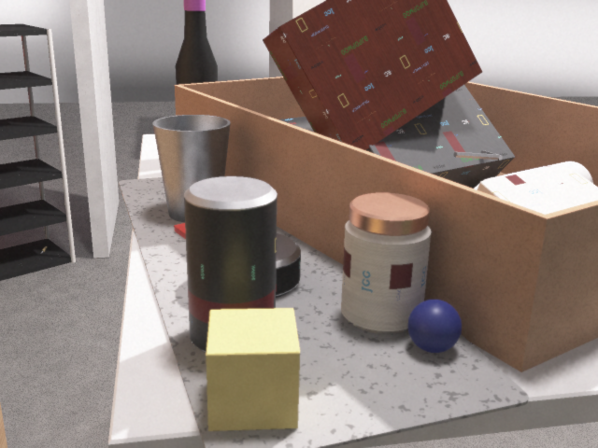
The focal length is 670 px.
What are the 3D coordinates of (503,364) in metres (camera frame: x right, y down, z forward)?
(0.152, 0.105, 0.498)

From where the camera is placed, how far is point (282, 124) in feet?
2.292

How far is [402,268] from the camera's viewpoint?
505mm

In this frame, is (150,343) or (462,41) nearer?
(150,343)

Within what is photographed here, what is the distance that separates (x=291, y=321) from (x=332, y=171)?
0.784 ft

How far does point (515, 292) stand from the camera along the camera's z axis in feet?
1.576

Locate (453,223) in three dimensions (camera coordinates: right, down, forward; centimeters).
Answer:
(12.0, 0.0, 51.9)

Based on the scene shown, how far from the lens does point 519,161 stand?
0.938m

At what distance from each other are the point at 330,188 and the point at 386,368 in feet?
0.710

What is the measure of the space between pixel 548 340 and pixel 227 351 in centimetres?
24.8

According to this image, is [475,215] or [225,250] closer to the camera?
[225,250]

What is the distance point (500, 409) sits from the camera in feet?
1.462

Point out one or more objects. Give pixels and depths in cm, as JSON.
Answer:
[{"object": "hex key", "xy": [478, 156], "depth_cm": 79.3}, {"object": "jar", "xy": [384, 260], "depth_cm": 50.2}, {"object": "box", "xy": [371, 63], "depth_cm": 77.2}, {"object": "block", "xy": [252, 370], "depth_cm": 40.1}]

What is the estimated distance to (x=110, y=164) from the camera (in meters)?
2.572

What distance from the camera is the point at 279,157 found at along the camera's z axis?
715mm

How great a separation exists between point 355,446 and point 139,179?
1.827 ft

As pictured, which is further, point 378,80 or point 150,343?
point 378,80

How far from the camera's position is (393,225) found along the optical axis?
0.494 metres
